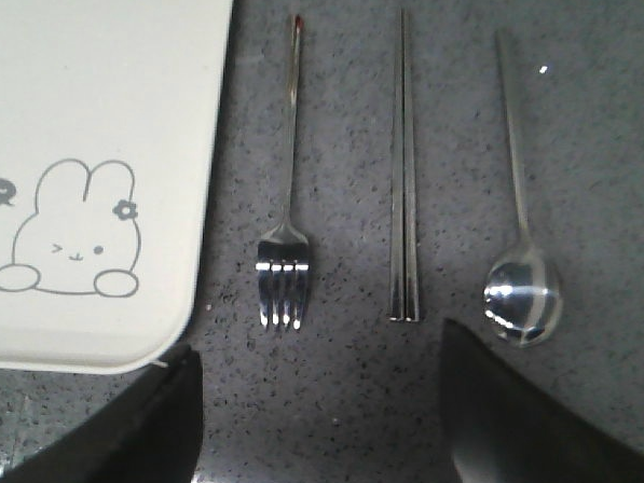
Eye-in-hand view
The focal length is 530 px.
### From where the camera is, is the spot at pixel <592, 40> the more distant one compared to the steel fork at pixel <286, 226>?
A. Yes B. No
A. Yes

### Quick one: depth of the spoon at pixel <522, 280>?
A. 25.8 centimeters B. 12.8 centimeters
A. 25.8 centimeters

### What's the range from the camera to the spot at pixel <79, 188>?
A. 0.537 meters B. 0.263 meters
B. 0.263 meters

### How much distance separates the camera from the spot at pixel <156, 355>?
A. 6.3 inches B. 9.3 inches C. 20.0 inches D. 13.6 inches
B. 9.3 inches

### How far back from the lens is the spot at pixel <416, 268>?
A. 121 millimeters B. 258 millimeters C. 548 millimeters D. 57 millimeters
B. 258 millimeters

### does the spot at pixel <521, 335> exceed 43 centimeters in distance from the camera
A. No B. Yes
A. No

